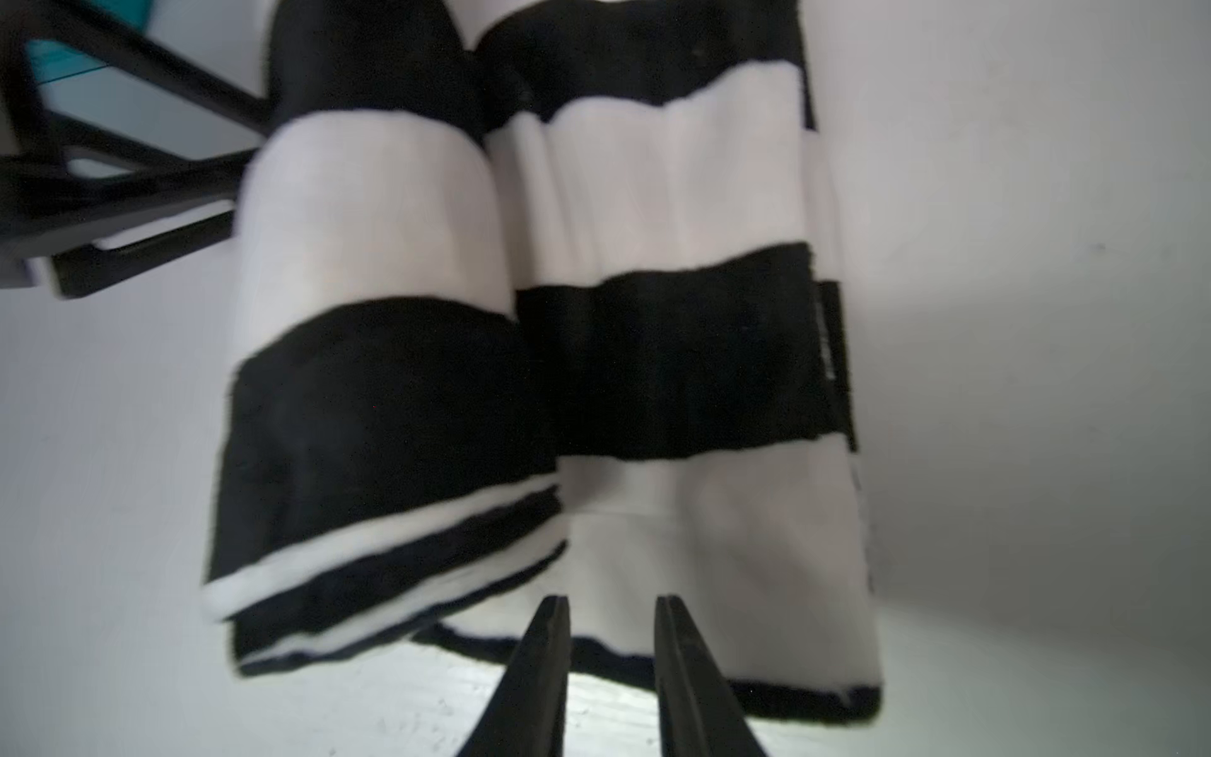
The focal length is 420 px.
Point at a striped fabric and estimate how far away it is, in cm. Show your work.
Location: (460, 203)
Opposite edges: (234, 361), (846, 361)
Size in the image = 846 - 234 = 612 px
True size: about 18.5 cm
Distance from the camera = focal length * true size / size in the image = 420 * 18.5 / 612 = 12.7 cm
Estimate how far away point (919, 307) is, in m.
0.15
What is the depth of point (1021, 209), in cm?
14.4
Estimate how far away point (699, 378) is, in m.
0.15
